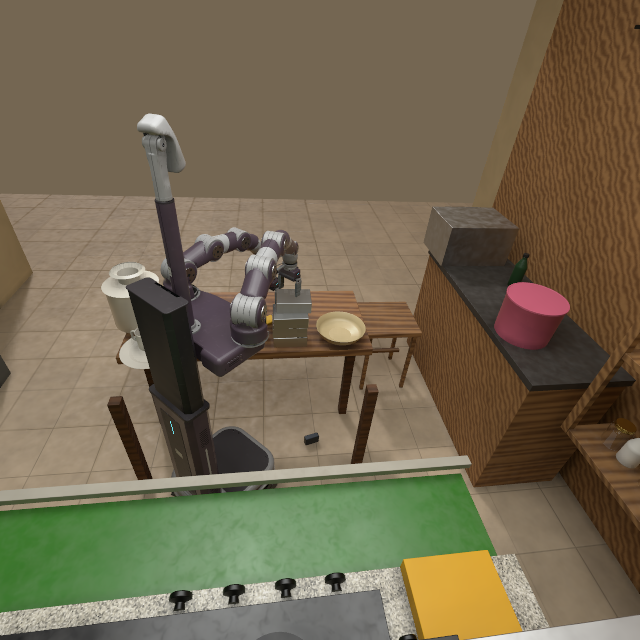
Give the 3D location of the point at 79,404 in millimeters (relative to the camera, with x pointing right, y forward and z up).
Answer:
(-1577, 2507, -554)

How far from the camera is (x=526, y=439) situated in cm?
196.9

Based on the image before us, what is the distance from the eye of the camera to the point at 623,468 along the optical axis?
1.63 m

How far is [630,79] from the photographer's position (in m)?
1.82

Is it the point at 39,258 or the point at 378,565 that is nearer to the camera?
the point at 378,565

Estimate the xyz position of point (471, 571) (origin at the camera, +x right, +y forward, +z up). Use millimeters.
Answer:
(395, 997, -656)

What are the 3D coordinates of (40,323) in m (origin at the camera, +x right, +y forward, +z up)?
(-2.281, 3.121, -0.029)

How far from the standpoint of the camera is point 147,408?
8.257ft

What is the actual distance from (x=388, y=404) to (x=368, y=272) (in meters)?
1.83

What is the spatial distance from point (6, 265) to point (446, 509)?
12.876ft

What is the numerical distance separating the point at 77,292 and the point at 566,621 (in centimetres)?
410.3

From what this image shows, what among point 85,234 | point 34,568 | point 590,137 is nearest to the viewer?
point 34,568

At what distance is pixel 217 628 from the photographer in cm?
89.7

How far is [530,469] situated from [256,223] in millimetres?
4030

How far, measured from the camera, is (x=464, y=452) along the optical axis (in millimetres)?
2311

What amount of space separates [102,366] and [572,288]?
10.294ft

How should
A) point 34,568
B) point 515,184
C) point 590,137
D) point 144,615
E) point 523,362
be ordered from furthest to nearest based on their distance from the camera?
point 515,184 → point 590,137 → point 523,362 → point 34,568 → point 144,615

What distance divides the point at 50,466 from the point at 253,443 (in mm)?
1171

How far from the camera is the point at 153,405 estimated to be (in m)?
2.54

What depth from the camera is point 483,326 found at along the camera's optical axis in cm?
205.9

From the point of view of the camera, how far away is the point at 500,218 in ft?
8.28

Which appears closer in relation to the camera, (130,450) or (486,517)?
(130,450)

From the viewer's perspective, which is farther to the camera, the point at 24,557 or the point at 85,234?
the point at 85,234
